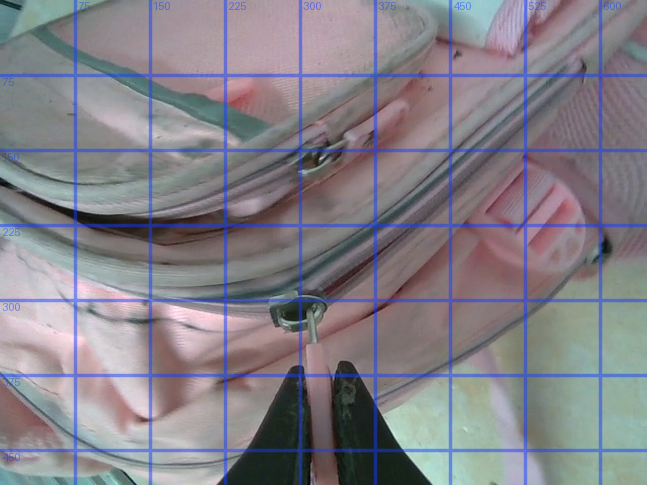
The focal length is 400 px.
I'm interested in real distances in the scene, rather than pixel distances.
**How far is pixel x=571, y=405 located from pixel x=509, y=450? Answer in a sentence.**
I'd say 4.2 cm.

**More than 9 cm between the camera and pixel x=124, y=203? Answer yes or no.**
Yes

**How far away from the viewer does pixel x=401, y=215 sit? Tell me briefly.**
Depth: 16.4 cm.

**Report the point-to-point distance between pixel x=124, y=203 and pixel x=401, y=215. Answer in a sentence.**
My estimate is 11.1 cm.

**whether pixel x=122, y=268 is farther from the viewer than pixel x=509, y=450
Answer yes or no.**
No

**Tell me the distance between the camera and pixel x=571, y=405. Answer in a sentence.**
It's roughly 21.2 cm from the lens.

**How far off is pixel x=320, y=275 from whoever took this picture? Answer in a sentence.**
Pixel x=320, y=275 sits about 15.3 cm away.

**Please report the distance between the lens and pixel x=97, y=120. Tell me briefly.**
Roughly 19.9 cm from the viewpoint.

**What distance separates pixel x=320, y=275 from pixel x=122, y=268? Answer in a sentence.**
They're about 7.5 cm apart.

